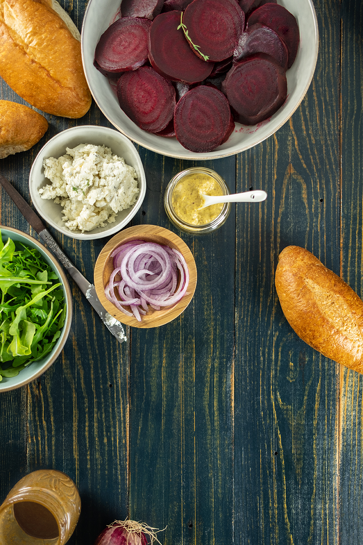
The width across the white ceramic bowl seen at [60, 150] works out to 0.115 meters.
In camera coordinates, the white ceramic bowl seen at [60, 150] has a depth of 0.505 meters.
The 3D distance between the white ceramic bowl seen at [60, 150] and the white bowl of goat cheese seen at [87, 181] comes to 0.053 meters.
